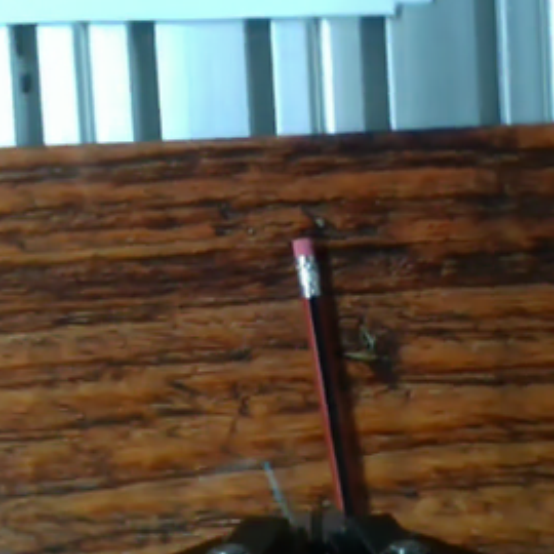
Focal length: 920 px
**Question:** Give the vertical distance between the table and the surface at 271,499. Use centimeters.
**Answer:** Its height is 0.0cm.

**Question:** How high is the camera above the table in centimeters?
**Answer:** The camera is at 31.9cm.

